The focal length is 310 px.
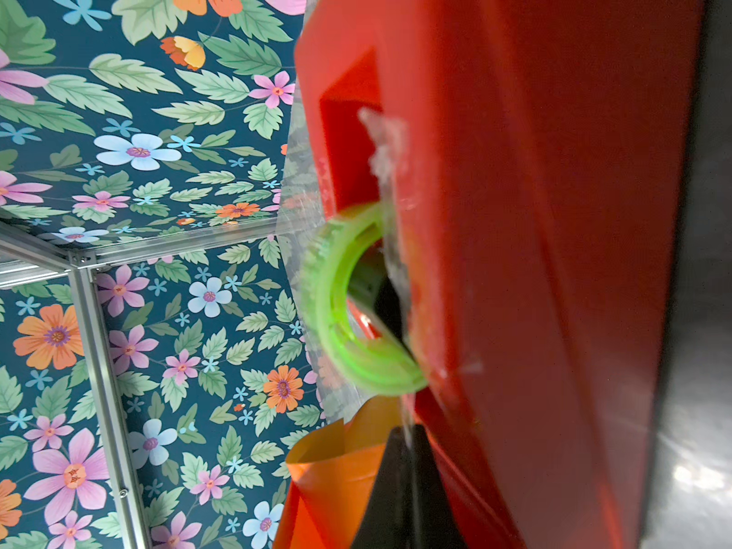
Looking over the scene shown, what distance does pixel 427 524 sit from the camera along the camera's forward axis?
0.064 m

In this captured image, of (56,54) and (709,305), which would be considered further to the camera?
(56,54)

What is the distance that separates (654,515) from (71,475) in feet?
3.057

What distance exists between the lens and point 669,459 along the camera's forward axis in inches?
3.00

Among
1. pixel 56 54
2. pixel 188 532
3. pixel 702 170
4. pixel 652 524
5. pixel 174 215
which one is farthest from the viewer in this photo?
pixel 188 532

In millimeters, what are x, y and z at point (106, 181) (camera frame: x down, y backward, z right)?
(-129, -502, -373)

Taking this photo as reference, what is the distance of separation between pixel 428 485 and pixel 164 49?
404 millimetres

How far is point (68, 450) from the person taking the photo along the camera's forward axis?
69.4 cm

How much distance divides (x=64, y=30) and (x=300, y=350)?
67.6 cm

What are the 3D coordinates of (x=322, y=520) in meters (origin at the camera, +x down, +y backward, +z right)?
(0.115, -0.161, -0.020)

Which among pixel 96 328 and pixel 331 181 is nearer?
pixel 331 181

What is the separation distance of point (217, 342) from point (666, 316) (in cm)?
84.9

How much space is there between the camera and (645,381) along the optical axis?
6.8 cm

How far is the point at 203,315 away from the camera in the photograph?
2.600 feet

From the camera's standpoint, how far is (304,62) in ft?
0.230

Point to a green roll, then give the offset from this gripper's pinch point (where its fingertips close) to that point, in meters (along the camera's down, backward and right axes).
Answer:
[326,309], offset (-0.041, 0.034, -0.019)

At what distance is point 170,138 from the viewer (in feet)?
1.437

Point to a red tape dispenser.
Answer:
(540,237)

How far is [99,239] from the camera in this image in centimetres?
68.2
